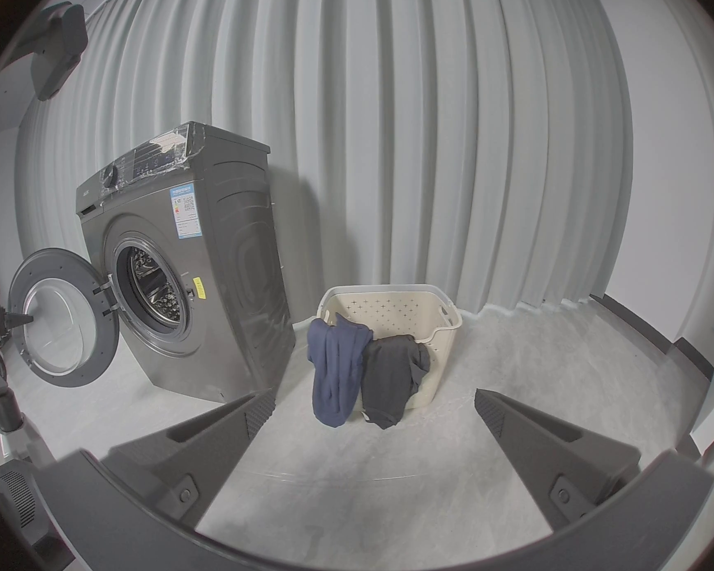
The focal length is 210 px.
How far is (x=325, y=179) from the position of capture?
0.81 m

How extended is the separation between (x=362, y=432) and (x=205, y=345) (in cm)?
53.0

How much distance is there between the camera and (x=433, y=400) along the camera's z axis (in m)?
0.66

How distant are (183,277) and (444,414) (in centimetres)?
85.4

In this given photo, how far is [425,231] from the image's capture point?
3.021 feet

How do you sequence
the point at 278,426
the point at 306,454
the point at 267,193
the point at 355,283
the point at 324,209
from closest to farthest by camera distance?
the point at 306,454, the point at 278,426, the point at 267,193, the point at 324,209, the point at 355,283

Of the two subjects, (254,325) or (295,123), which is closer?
(254,325)

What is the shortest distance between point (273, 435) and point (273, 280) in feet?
1.70

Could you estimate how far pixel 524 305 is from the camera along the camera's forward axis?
1.14 metres

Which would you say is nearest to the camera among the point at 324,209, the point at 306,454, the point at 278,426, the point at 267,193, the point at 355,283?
the point at 306,454

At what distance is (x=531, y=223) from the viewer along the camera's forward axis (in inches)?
34.21

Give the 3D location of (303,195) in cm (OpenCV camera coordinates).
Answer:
(-23.7, -39.0, 87.9)

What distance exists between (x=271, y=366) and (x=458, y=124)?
1199 millimetres

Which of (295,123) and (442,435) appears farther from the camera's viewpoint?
(295,123)

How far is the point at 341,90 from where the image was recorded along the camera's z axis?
0.70m

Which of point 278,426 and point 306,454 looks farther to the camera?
point 278,426

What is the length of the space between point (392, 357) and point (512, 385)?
1.948 feet

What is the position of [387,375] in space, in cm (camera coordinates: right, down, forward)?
(7.3, 22.3, 49.8)

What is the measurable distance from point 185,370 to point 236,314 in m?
0.35

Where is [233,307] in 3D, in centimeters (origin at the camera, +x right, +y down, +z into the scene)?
(-30.9, 5.4, 49.2)

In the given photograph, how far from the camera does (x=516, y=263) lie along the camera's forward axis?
3.236 feet

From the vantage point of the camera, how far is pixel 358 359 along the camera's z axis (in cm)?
46.0

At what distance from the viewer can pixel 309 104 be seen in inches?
26.54
